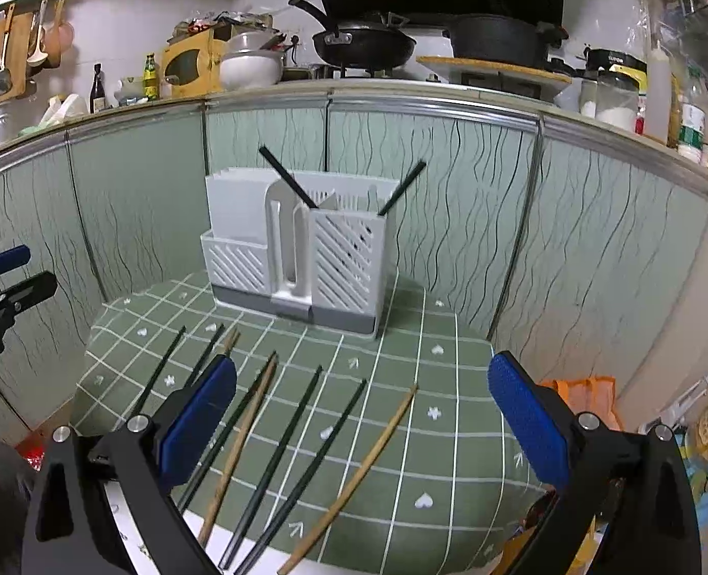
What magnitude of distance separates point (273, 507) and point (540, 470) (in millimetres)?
233

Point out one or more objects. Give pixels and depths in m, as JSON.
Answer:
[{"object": "pot", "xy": [496, 40], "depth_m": 0.538}, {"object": "wok", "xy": [363, 45], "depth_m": 0.685}, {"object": "cabinet doors", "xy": [466, 190], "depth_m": 0.576}, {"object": "white rack", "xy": [308, 257], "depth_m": 0.359}, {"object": "white bowl", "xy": [251, 67], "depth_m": 0.660}]

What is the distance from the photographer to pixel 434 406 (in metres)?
0.31

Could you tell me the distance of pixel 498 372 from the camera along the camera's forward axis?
104 mm

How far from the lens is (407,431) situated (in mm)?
286

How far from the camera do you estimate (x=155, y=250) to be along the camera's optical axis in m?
0.81

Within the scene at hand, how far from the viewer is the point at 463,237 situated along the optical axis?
0.63 meters

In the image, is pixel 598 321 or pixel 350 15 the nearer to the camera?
pixel 598 321

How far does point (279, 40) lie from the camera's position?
0.63 m

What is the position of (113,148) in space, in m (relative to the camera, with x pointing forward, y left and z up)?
(0.569, 0.621, 0.344)

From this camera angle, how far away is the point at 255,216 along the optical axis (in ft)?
1.19

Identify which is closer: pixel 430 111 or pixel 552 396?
pixel 552 396

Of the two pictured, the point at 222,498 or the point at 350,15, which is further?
the point at 350,15

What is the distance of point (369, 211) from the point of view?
1.263 ft

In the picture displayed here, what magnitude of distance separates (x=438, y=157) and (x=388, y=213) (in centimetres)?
35.0

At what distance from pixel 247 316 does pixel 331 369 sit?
15.0 centimetres

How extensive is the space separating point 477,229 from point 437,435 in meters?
0.45

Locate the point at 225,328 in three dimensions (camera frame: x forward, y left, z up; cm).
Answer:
(39.5, 17.1, -5.7)
